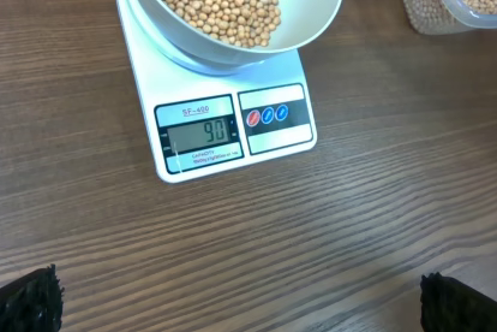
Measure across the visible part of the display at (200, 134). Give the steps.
Real size ≈ 4.7 cm
Endpoints: (171, 141), (226, 129)
Size in the image = √((226 - 171)² + (141 - 129)²) = 56 px
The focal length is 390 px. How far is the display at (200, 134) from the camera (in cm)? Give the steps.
Depth = focal length × real size / size in the image = 390 × 4.7 / 56 = 32.7 cm
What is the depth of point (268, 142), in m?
0.343
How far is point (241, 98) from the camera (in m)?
0.333
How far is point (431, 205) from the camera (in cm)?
42.7
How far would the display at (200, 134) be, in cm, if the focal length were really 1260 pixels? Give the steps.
Depth = focal length × real size / size in the image = 1260 × 4.7 / 56 = 105.8 cm
